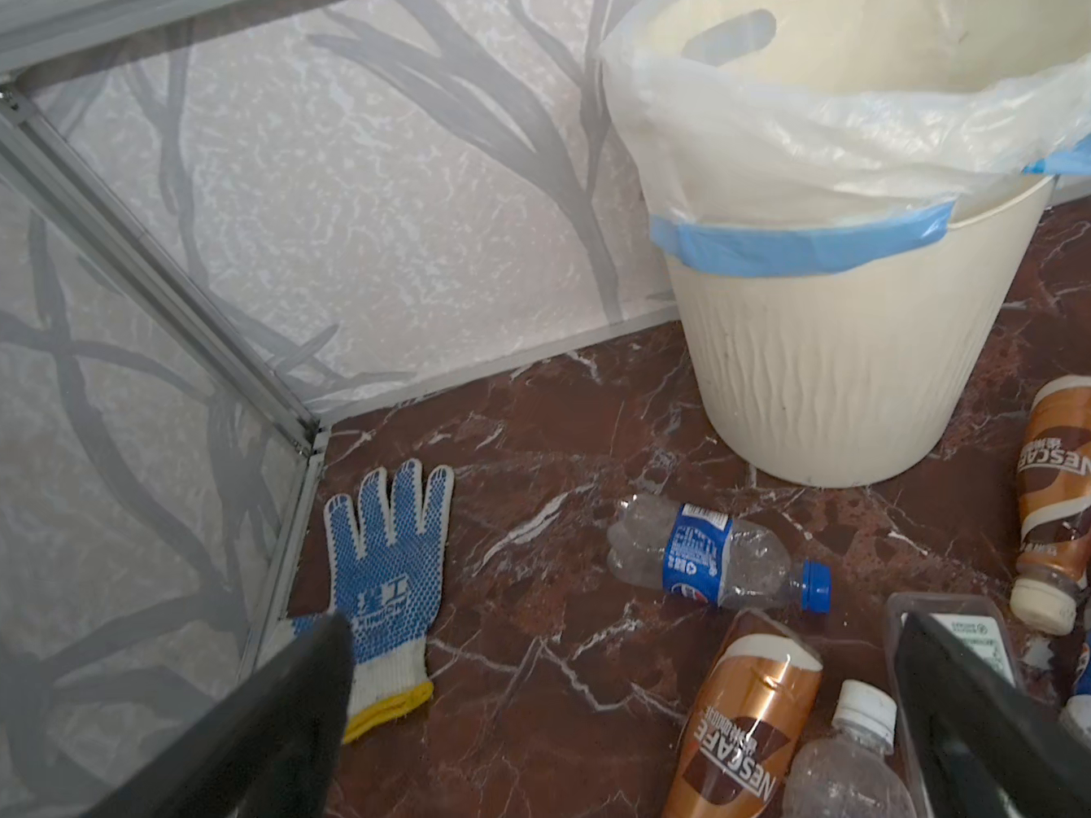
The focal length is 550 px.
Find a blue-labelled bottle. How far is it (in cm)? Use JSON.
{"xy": [682, 549], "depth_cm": 38.5}
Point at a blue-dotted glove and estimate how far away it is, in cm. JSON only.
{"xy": [384, 543], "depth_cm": 49.0}
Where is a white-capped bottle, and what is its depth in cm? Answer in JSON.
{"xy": [845, 787], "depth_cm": 28.0}
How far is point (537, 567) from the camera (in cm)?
45.3
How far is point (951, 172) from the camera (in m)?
0.223
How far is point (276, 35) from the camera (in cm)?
41.6
